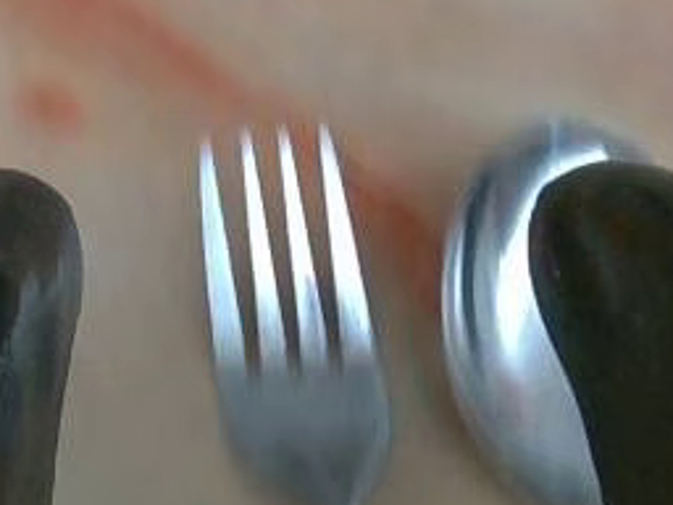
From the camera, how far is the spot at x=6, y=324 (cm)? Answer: Roughly 6.8 centimetres
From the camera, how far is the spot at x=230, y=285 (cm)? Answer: Roughly 16.3 centimetres
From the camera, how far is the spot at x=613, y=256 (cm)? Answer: Roughly 9.2 centimetres
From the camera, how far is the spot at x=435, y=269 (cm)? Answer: Roughly 17.1 centimetres
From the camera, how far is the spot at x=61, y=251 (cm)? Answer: Roughly 8.9 centimetres
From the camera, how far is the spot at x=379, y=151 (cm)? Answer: Roughly 18.4 centimetres
